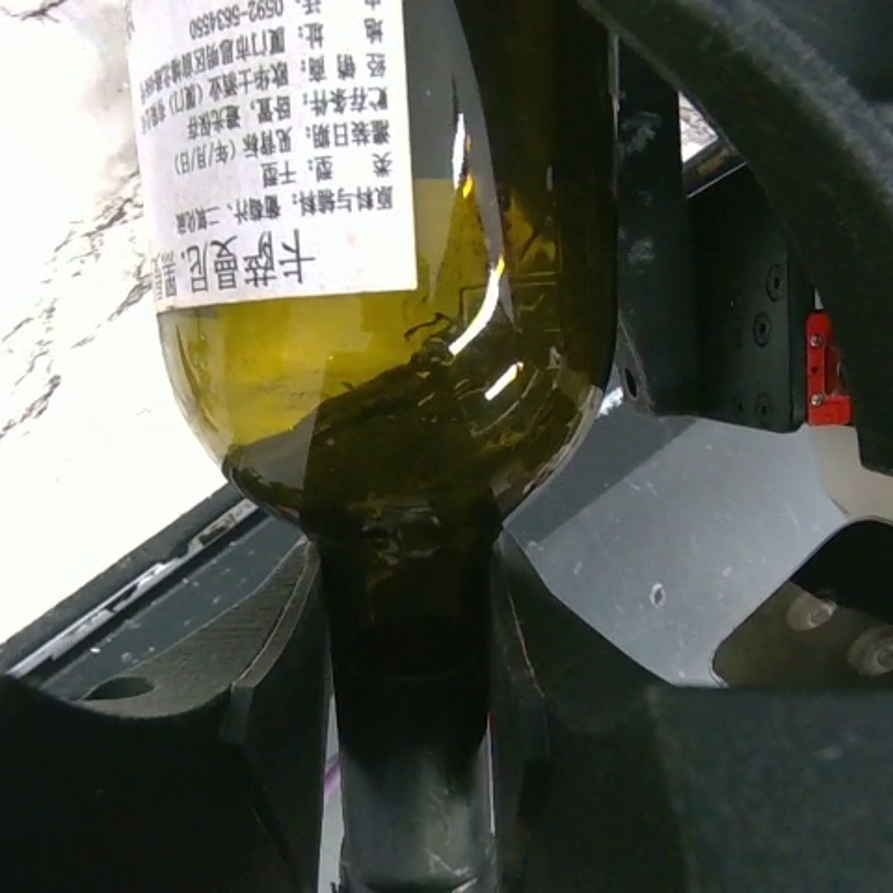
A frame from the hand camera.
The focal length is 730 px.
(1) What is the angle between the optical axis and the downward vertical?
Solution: 46 degrees
